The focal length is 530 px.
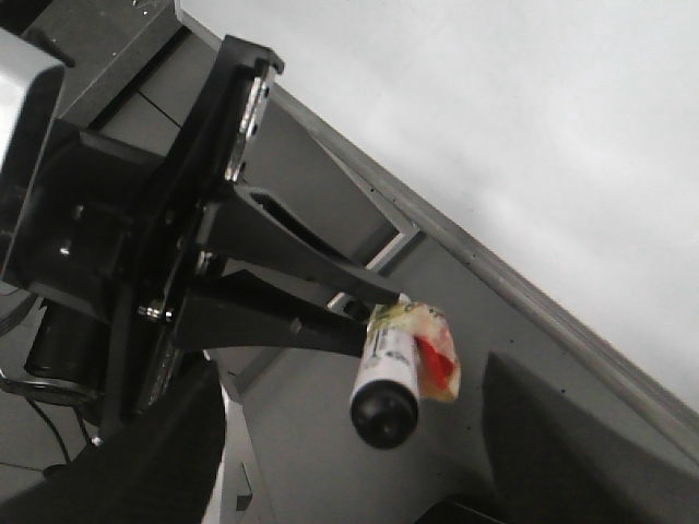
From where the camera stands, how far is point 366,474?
1257 millimetres

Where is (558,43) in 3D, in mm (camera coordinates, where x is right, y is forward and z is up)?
(93, 245, 94)

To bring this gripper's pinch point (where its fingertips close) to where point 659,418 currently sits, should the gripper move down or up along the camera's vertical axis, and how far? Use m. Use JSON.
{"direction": "down", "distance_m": 0.042}

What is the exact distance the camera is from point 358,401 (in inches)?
5.01

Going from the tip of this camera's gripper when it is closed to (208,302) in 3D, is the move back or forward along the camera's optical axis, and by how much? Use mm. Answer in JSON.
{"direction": "forward", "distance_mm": 81}

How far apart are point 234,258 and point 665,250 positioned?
0.565 ft

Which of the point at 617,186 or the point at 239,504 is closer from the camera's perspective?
the point at 617,186

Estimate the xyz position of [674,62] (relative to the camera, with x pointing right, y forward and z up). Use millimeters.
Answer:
(120, 202, 71)

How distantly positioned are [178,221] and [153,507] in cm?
13.0

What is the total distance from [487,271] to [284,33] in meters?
0.316

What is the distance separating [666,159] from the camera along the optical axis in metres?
0.213

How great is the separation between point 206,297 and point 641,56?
0.193m

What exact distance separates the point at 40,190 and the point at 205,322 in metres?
0.073

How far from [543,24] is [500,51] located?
2.9cm

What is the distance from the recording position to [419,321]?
173 mm

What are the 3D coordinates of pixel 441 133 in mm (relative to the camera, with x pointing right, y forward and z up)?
(54, 330, 72)

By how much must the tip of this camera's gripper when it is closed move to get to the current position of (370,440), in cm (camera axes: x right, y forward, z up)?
(0.3, 0.7, -1.2)

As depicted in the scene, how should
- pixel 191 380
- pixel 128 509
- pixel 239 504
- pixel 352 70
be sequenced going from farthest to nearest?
1. pixel 239 504
2. pixel 352 70
3. pixel 191 380
4. pixel 128 509

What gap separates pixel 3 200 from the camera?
0.160 metres

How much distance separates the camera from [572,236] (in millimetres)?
259

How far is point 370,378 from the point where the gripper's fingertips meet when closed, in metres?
0.014

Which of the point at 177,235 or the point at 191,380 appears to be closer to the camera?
the point at 191,380

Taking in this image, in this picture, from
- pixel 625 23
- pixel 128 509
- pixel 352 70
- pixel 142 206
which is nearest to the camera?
pixel 128 509

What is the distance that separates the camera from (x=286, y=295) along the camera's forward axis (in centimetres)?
21.6

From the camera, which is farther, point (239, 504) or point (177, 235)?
point (239, 504)

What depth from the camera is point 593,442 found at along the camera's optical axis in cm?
7.9

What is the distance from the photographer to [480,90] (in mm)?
294
